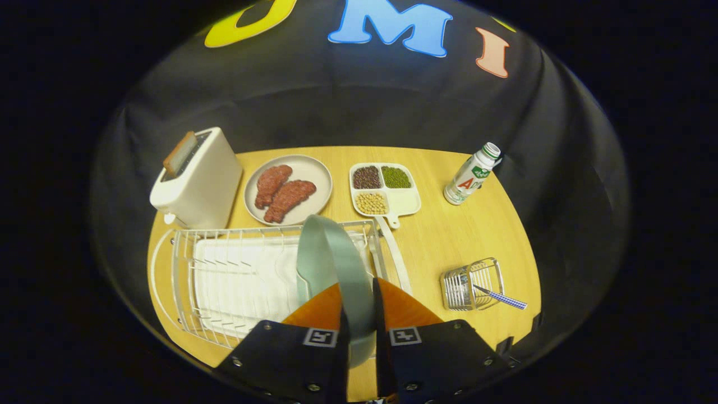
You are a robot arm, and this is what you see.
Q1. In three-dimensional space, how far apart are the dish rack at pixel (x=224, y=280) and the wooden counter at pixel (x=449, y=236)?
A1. around 48.9 cm

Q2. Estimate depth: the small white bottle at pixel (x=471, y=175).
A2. around 34.2 cm

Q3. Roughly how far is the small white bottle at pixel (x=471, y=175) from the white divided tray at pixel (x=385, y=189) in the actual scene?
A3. around 19.8 cm

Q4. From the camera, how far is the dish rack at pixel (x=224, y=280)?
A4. around 25.0 cm

